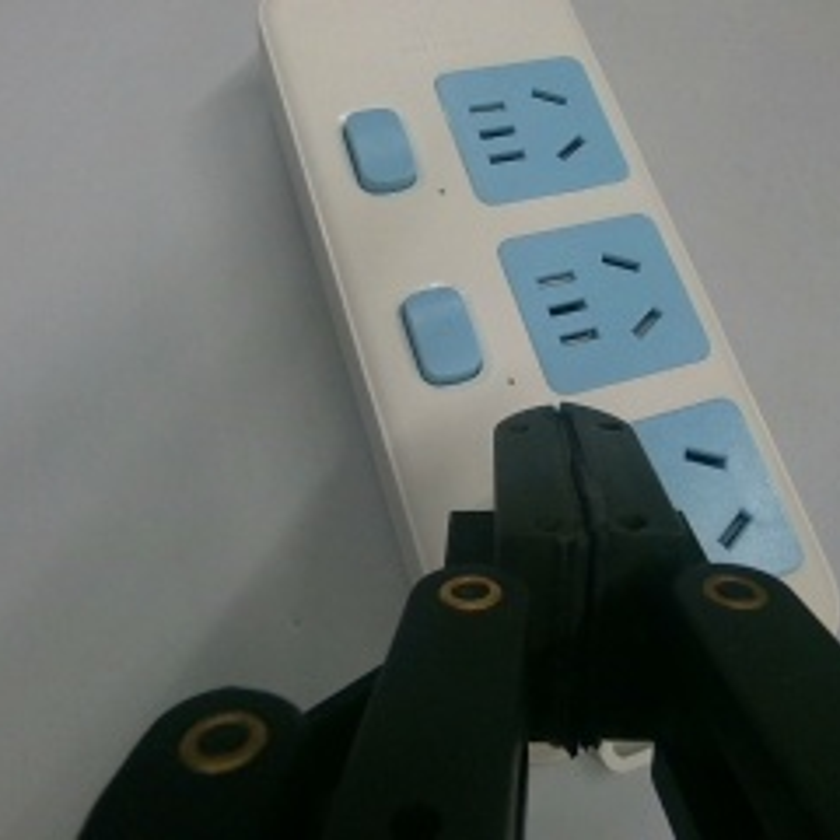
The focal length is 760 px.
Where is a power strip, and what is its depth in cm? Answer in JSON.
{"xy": [516, 288], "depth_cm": 14.7}
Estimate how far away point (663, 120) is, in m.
0.206
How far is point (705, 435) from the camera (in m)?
0.141
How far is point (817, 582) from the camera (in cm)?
13.4
